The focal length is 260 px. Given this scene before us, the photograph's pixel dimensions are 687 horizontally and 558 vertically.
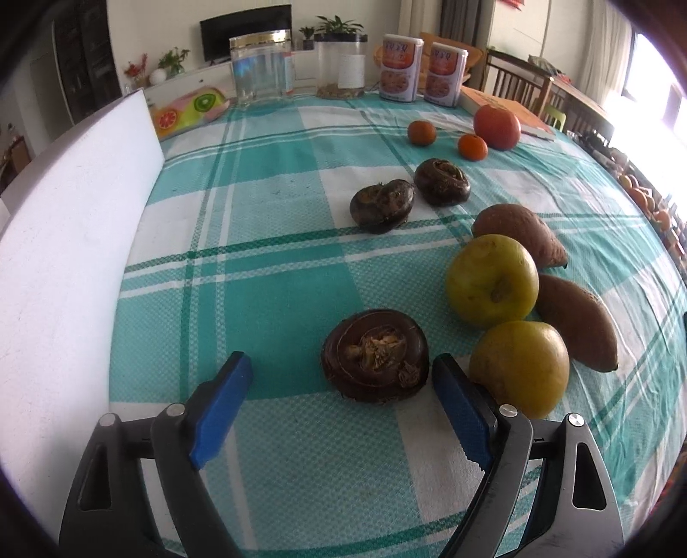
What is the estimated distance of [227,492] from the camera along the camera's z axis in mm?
82

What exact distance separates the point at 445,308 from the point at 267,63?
0.39 meters

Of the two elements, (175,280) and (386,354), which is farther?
(175,280)

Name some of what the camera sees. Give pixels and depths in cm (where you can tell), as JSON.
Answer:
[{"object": "checked tablecloth", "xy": [275, 180], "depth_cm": 20.4}, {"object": "big orange", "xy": [497, 127], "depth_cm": 24.8}, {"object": "dark brown water chestnut", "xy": [375, 354]}, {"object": "white foam board", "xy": [73, 241]}]

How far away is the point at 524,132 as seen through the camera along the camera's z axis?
342 mm

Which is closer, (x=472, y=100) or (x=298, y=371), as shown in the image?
(x=298, y=371)

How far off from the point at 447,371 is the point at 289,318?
0.08 m

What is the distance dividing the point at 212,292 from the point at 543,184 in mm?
357

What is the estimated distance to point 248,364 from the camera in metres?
0.11

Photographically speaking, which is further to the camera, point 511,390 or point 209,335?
point 209,335

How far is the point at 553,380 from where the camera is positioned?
71mm

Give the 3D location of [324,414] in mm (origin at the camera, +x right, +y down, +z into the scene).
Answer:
(-7, 58, 107)

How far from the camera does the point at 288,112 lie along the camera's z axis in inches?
11.98

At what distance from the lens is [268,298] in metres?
0.14

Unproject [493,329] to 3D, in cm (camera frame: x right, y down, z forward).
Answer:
(6.4, 1.9, 9.6)

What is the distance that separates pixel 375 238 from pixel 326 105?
281 millimetres

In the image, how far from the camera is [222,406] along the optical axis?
0.08 metres

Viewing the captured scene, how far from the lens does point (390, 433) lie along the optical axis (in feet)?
0.34
